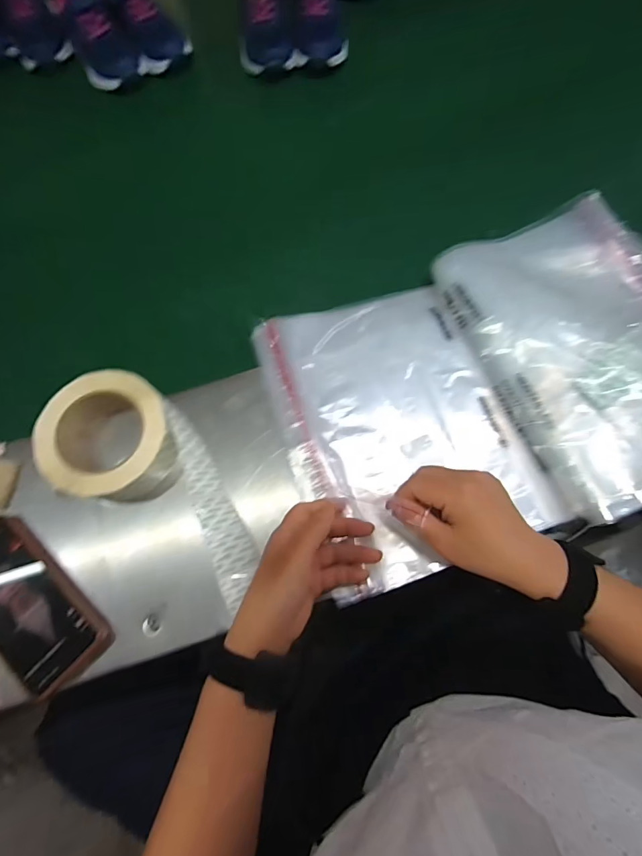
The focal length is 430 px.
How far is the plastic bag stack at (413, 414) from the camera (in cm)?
42.5
